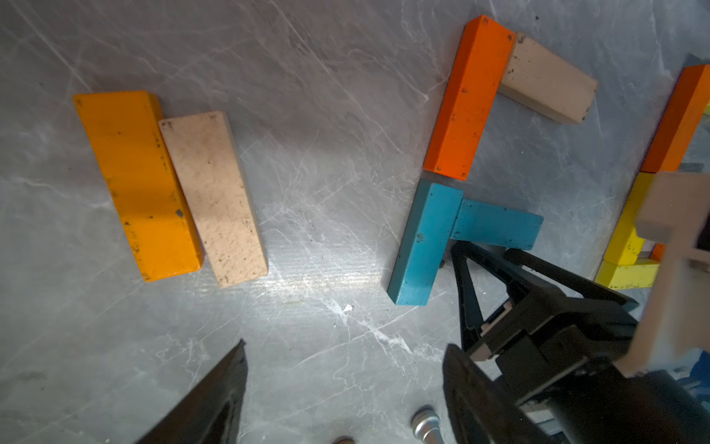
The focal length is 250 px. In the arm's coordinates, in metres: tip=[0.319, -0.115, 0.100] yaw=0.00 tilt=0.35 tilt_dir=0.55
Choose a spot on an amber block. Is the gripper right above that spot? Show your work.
Amber block: at (137, 184)
Where the gripper would land: (310, 260)
Offset right in the picture ≈ -0.084 m
Offset up in the picture ≈ 0.057 m
Picture right, in the arm's axes = (cos(yaw), sin(yaw)) = (cos(0.00), sin(0.00)) = (1.000, 0.000)
Picture up, in the arm's axes = (-sin(yaw), cos(yaw)) = (0.000, 1.000)
Move = offset right × picture right + offset up × picture up = -0.084 × (1.000, 0.000) + 0.057 × (0.000, 1.000) = (-0.084, 0.057) m
Goal = tip + move = (0.319, -0.115) + (-0.084, 0.057) = (0.235, -0.058) m
Distance to move = √((-0.084)² + 0.057²) = 0.102 m
Lined up (within 0.02 m)? 0.102 ≥ 0.02, so no
